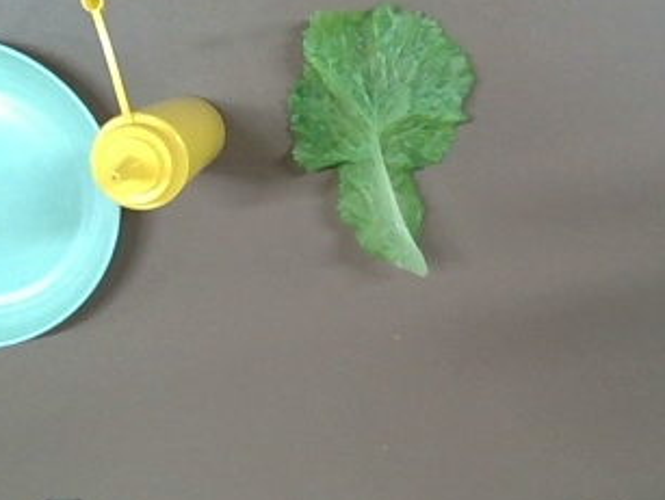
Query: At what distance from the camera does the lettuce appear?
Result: 0.524 metres
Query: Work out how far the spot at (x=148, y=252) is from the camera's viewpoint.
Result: 0.568 metres
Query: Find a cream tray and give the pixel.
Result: I don't see a cream tray.
